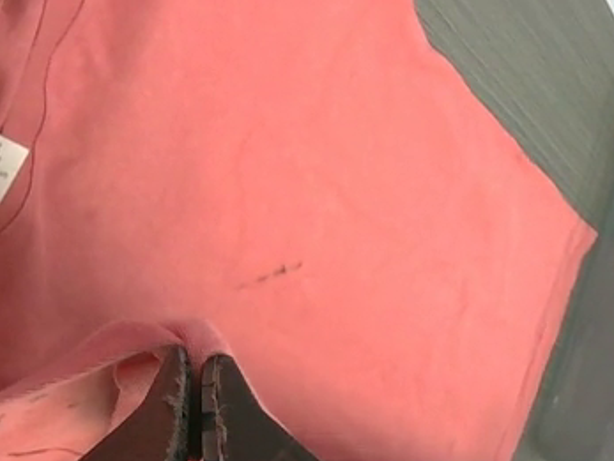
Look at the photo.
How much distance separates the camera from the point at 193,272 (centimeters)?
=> 35.4 cm
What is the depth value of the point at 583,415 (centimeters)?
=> 76.6 cm
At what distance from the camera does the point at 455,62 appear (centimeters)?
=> 50.3 cm
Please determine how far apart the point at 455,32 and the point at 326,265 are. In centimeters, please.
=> 19.1 cm
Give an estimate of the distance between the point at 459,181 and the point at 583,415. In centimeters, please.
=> 38.3 cm
